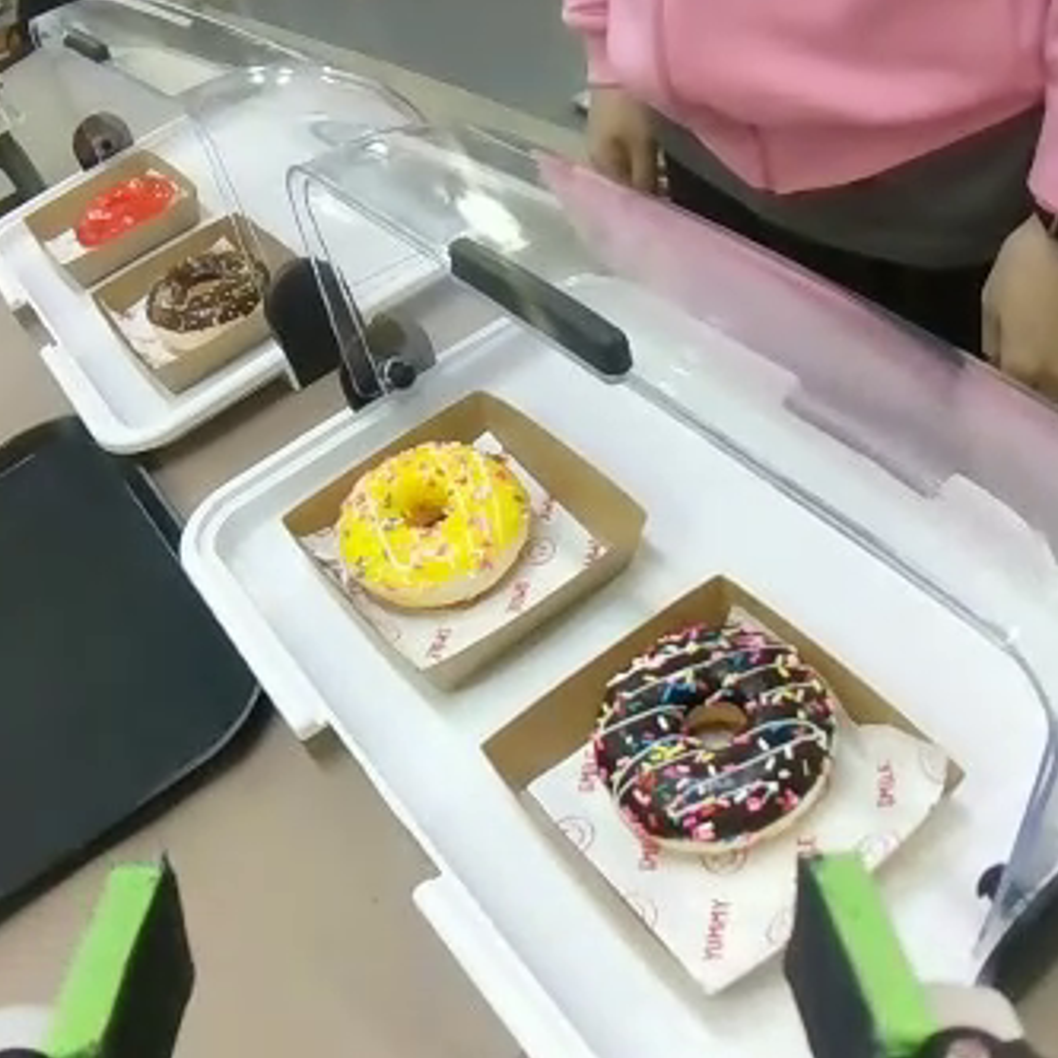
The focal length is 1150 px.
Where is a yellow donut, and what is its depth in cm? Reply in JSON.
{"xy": [430, 529], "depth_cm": 54.3}
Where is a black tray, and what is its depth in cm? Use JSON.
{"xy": [14, 671], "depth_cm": 60.8}
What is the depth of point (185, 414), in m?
0.686
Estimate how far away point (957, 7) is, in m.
0.513
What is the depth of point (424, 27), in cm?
302.8
